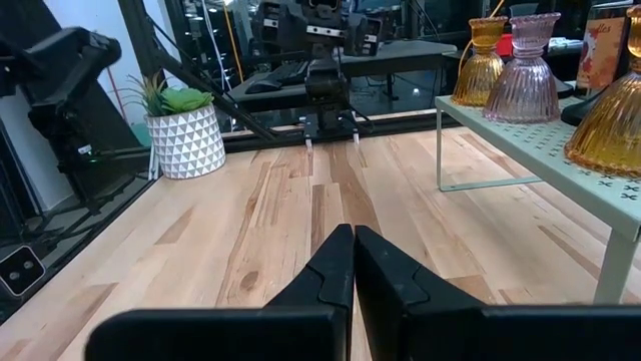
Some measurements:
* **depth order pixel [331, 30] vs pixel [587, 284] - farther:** pixel [331, 30]
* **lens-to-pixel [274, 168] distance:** 0.649 m
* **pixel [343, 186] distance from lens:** 0.545 m
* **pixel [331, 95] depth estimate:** 0.718 m
